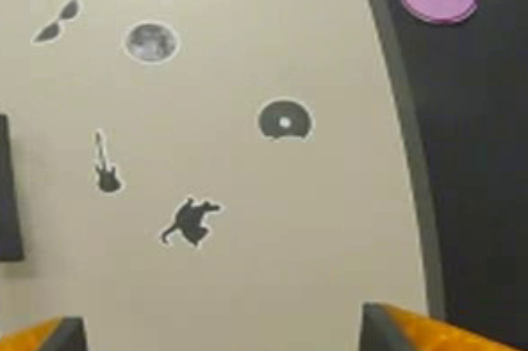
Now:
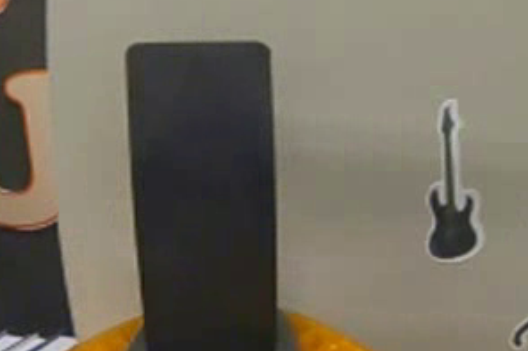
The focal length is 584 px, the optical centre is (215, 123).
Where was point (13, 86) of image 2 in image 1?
out of view
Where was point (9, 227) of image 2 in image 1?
out of view
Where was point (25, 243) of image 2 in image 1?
out of view
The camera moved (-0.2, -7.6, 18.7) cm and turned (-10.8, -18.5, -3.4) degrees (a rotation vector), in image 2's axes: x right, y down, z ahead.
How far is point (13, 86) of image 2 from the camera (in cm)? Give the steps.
Match in image 1: out of view, so can't triangulate
Depth by eye ~ 84.8 cm
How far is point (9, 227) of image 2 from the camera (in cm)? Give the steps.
Match in image 1: out of view, so can't triangulate
Depth by eye ~ 86.8 cm
